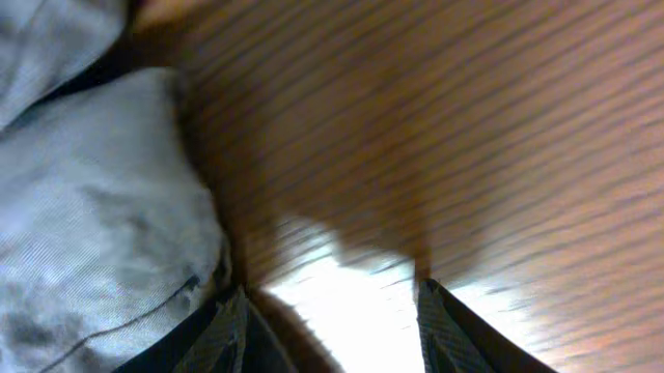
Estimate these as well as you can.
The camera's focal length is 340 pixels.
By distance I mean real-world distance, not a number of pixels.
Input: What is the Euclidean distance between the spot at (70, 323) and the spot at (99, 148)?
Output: around 4.8 centimetres
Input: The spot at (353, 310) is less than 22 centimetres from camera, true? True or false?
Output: true
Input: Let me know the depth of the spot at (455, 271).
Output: around 9.3 centimetres
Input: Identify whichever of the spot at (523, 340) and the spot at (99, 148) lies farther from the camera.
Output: the spot at (523, 340)
